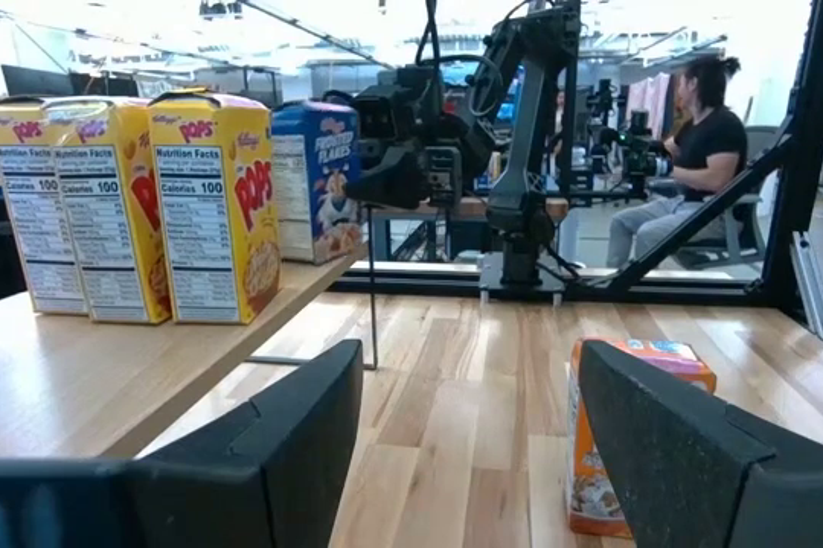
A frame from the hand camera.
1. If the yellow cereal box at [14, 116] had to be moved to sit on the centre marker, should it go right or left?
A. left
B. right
B. right
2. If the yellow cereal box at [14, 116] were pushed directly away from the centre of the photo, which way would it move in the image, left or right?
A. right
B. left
B. left
